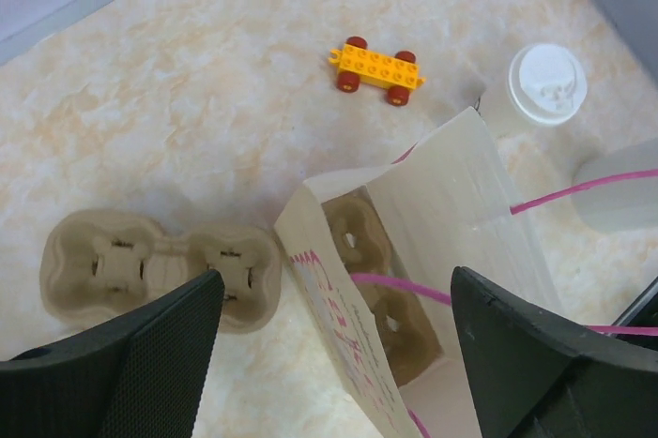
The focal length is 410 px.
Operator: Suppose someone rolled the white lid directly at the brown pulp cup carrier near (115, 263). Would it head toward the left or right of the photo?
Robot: left
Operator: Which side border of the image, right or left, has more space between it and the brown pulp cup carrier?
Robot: right
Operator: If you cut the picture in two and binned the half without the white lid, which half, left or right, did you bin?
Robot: left
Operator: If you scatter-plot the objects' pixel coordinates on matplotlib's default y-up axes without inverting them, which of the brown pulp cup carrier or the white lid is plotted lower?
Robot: the white lid
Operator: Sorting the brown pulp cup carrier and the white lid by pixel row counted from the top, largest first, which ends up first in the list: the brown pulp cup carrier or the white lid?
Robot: the brown pulp cup carrier
